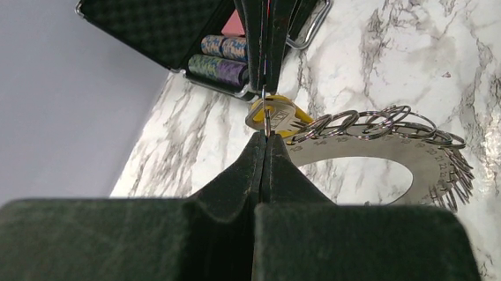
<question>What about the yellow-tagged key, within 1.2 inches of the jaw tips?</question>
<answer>yes</answer>
